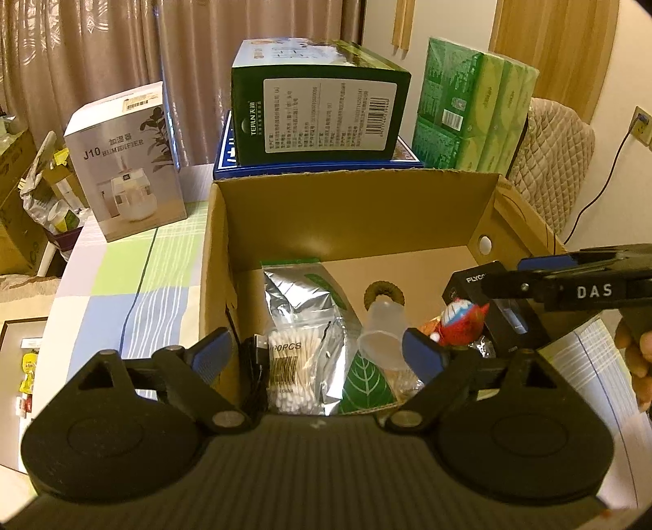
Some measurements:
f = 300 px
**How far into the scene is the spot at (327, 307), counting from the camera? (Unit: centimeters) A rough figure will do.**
28 centimeters

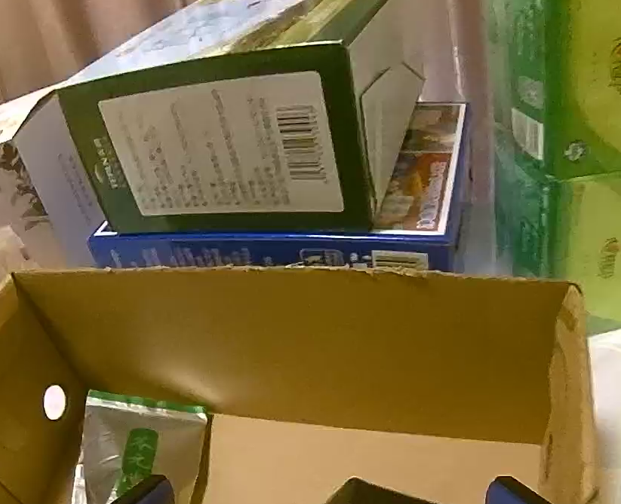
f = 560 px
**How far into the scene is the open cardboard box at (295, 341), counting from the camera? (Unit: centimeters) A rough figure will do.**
30 centimeters

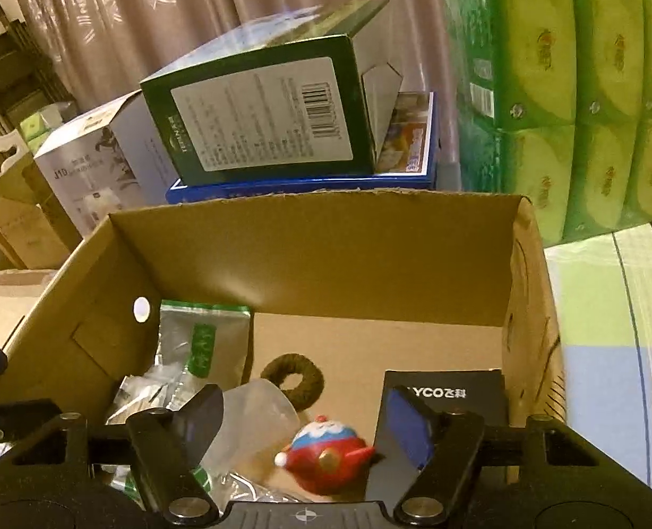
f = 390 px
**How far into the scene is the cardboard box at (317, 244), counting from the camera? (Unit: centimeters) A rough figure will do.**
28 centimeters

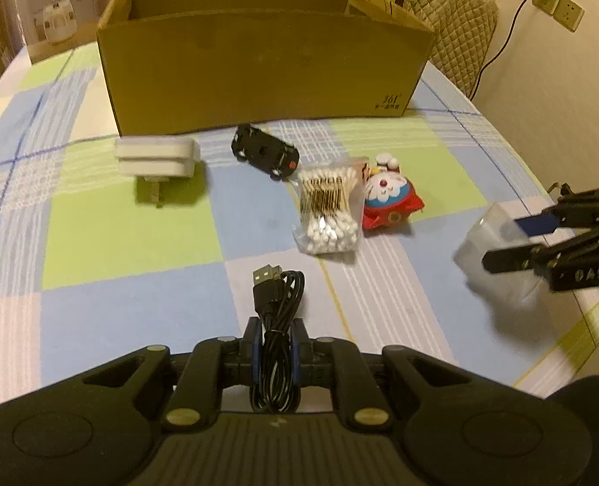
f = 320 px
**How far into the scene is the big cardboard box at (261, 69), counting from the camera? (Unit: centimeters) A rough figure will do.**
26 centimeters

